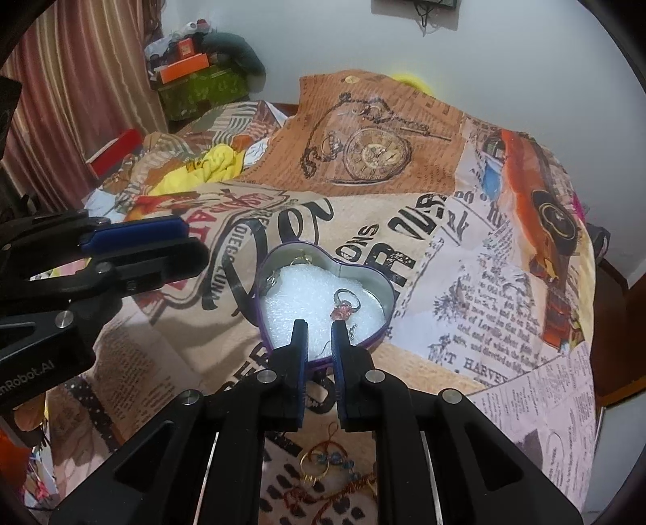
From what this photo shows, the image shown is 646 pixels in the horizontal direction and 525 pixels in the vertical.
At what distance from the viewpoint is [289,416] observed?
0.07 meters

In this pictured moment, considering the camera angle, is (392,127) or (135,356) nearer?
(135,356)

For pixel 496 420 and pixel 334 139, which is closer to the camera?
pixel 496 420

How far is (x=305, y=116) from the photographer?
0.49m

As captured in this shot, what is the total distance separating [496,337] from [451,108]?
0.64m

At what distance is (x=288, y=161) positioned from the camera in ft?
1.58

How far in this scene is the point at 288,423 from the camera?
0.218 ft

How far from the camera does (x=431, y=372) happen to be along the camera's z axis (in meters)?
0.16

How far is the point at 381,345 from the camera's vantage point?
181 millimetres

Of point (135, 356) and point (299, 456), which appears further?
point (135, 356)

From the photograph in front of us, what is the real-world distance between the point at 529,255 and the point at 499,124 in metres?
1.04

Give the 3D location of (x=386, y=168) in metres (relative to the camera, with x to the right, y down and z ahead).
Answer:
(0.130, -0.178, 0.415)

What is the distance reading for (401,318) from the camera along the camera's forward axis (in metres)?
0.19

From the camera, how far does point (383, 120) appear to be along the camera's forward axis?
1.425ft

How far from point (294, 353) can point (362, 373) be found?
0.092 ft

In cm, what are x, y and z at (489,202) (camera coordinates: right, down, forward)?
(25.3, -9.3, 29.0)

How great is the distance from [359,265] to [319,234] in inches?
3.54

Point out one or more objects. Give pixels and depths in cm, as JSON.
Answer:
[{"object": "printed bedspread", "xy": [505, 307], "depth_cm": 18.1}]
